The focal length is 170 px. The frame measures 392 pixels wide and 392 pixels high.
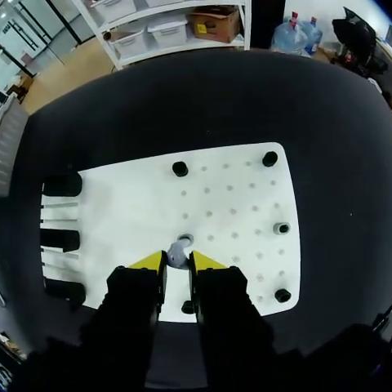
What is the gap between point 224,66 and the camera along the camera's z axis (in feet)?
0.59

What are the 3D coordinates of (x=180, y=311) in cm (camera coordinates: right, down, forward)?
(-1.2, 10.3, 12.8)

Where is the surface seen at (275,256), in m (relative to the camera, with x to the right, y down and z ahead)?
(0.068, 0.051, 0.130)

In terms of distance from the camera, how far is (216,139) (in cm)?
16.0

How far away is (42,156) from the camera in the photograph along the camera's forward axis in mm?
194

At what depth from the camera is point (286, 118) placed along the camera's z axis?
0.511 ft

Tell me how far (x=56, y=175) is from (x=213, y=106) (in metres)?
0.19

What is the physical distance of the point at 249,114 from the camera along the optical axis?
0.16m

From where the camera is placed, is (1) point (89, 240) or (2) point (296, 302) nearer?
(2) point (296, 302)

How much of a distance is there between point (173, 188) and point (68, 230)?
122 mm

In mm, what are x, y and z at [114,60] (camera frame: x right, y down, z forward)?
(-678, -1169, 1023)

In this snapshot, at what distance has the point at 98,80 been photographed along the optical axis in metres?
0.21

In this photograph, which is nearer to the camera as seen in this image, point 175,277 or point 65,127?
point 175,277

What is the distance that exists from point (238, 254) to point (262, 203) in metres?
0.05

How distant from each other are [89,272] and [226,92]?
9.77 inches

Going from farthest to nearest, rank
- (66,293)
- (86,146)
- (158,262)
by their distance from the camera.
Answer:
(86,146) → (66,293) → (158,262)

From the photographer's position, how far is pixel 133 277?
77mm

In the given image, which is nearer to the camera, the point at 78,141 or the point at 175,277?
the point at 175,277

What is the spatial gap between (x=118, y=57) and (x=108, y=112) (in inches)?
58.56

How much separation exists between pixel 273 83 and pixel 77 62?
2813 mm

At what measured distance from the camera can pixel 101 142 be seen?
17.9 cm

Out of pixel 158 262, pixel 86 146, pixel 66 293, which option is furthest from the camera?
pixel 86 146

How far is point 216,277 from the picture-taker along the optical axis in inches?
3.25
